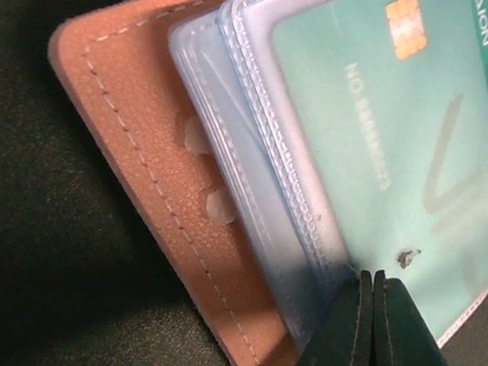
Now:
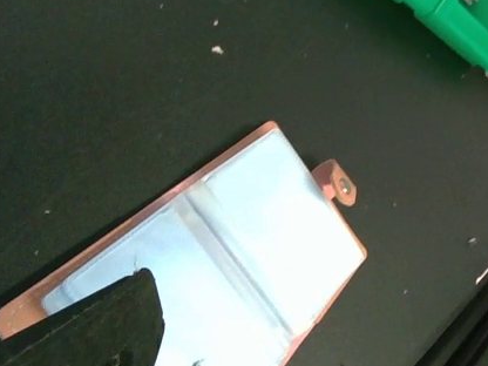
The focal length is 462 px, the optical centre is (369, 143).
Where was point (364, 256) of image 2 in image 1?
out of view
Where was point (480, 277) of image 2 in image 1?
out of view
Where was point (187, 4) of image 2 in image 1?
out of view
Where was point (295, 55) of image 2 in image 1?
out of view
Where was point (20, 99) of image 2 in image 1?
out of view
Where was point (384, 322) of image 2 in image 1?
out of view
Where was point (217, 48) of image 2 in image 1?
out of view
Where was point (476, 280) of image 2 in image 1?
out of view
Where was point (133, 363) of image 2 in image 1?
on the gripper
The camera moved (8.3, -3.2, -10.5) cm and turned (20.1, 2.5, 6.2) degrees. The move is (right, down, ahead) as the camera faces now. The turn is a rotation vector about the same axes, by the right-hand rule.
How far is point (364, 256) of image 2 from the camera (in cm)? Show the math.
Same point in image 1: out of view, so can't triangulate
Depth by eye ≈ 28.6 cm
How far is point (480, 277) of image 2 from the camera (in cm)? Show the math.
Same point in image 1: out of view, so can't triangulate
Depth by eye ≈ 38.1 cm
